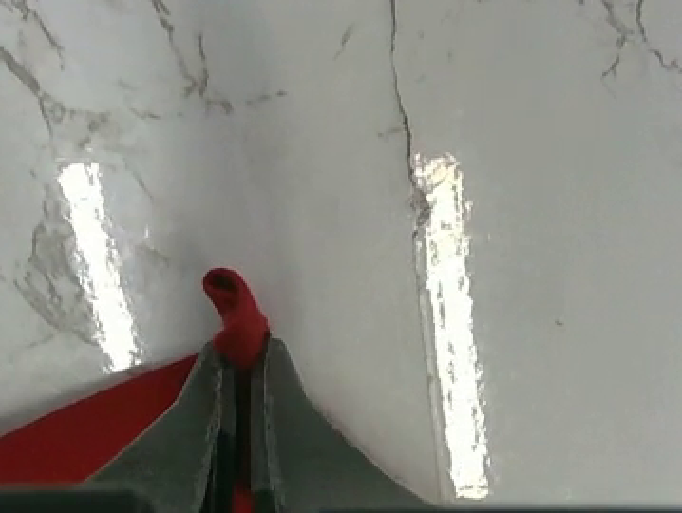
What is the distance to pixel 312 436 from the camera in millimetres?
93

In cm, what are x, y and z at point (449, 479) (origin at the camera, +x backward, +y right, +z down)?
(-16.5, 2.3, 4.9)

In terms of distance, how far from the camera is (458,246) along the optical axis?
0.149 meters

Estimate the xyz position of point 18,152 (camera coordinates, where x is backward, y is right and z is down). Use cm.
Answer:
(-13.5, -6.1, -2.0)

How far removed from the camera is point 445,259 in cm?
15.0

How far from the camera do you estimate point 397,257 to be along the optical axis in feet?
0.488

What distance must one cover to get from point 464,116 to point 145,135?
0.060 m

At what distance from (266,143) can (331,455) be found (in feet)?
0.230

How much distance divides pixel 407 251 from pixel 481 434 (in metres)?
0.044

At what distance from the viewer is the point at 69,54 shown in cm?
13.1

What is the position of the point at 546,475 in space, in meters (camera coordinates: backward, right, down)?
(-0.167, 0.044, 0.048)

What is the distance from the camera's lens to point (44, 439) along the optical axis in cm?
14.9

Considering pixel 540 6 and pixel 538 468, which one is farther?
pixel 538 468

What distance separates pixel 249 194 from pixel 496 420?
71 millimetres

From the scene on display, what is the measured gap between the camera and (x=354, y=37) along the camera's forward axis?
136 millimetres

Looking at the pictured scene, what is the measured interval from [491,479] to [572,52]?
0.090m

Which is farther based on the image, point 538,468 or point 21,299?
point 538,468

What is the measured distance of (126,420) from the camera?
0.149 m

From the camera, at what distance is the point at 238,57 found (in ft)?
0.442

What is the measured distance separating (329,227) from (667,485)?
0.095 meters
